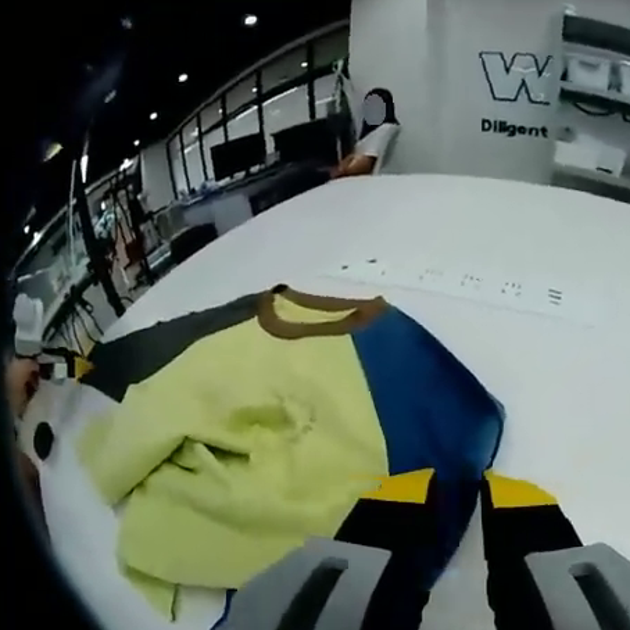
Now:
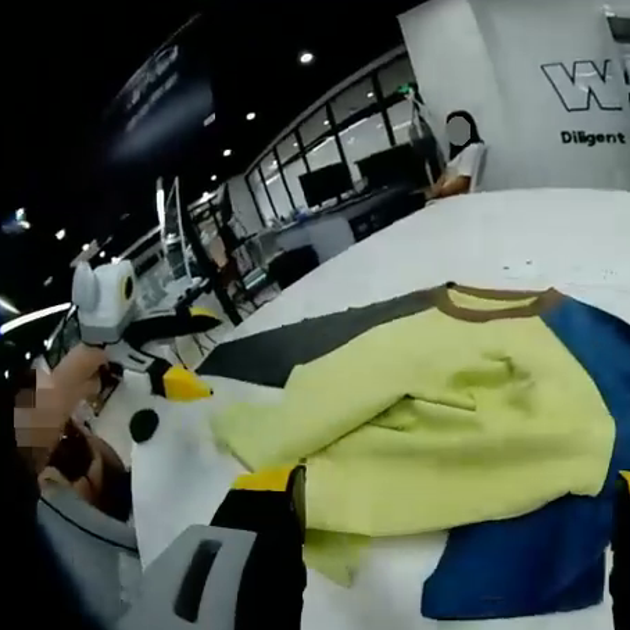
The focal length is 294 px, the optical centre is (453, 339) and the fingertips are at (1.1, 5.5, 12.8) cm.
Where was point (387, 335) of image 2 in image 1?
[208, 350]
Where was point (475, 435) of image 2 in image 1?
[237, 492]
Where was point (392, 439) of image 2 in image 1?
[179, 483]
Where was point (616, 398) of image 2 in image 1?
[403, 450]
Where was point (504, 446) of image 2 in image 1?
[262, 508]
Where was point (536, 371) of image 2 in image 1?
[321, 408]
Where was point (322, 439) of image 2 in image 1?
[133, 476]
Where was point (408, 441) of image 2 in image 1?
[186, 492]
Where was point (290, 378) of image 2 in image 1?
[123, 399]
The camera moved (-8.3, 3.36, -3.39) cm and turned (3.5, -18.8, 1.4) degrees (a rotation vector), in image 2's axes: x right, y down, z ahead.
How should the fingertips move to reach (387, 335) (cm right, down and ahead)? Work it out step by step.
Match in image 1: (208, 350)
Lens distortion: too large to triangulate
Depth ≈ 29.9 cm
Right of the camera = (x - centre x) × depth / focal length = (387 - 453) × 29.9 / 294 = -6.7 cm
Down from the camera = (y - centre y) × depth / focal length = (335 - 339) × 29.9 / 294 = -0.4 cm
Offset = (right, down, depth) - fingertips = (-6.7, -0.4, 29.9) - (1.1, 5.5, 12.8) = (-7.8, -5.9, 17.1) cm
Between the fingers? no
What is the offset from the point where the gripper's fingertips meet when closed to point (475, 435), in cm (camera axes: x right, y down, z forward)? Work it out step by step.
Match in image 1: (237, 492)
Lens distortion: too large to triangulate
Depth ≈ 15.9 cm
Right of the camera ≈ 1.2 cm
Down from the camera ≈ 5.4 cm
Offset = (right, down, depth) - fingertips = (1.2, 5.4, 15.9) - (1.1, 5.5, 12.8) = (0.1, -0.1, 3.1) cm
Between the fingers? no
